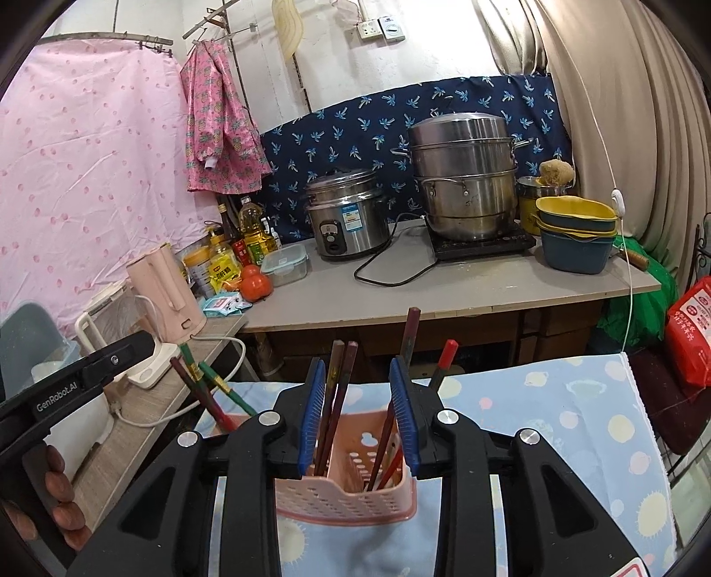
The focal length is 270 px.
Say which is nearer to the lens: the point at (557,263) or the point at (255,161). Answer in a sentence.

The point at (557,263) is closer to the camera.

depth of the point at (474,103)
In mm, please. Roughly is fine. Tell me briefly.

Estimated at 721 mm.

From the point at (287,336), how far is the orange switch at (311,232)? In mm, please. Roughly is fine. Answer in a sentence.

I can't find the orange switch in this picture.

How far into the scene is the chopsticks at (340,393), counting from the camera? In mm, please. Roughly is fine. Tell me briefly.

Depth: 208 mm.

